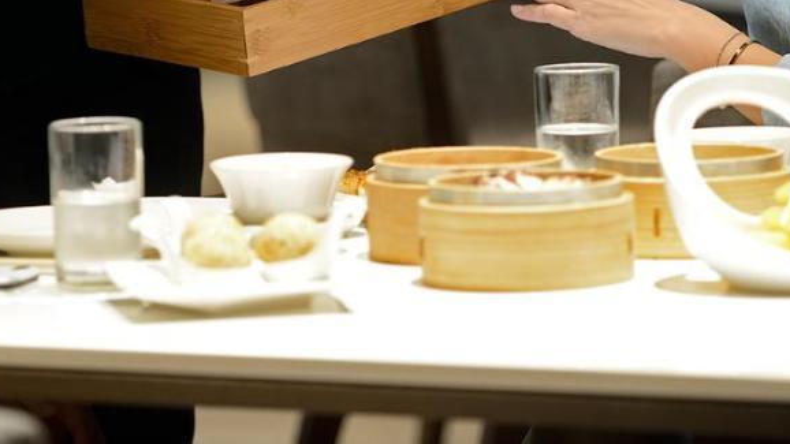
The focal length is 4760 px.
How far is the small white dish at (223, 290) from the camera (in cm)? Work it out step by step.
Edge pixels: (111, 276), (328, 296)
Physical size: about 16.9 cm
Size in the image = sqrt((328 - 111)^2 + (296 - 276)^2) = 218 px
Distance = focal length * physical size / size in the image = 4760 * 16.9 / 218 = 369.0 cm
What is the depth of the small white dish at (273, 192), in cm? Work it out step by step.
Edge pixels: (210, 169), (351, 162)
Physical size: about 12.5 cm
Size in the image = sqrt((351 - 210)^2 + (169 - 162)^2) = 141 px
Distance = focal length * physical size / size in the image = 4760 * 12.5 / 141 = 422.0 cm
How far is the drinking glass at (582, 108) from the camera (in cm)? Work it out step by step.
Edge pixels: (577, 62), (577, 166)
Physical size: about 10.0 cm
Size in the image = 166 - 62 = 104 px
Distance = focal length * physical size / size in the image = 4760 * 10.0 / 104 = 457.7 cm
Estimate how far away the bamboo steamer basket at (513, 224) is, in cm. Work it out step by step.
Edge pixels: (417, 233), (636, 226)
Physical size: about 17.8 cm
Size in the image = sqrt((636 - 417)^2 + (233 - 226)^2) = 219 px
Distance = focal length * physical size / size in the image = 4760 * 17.8 / 219 = 386.9 cm
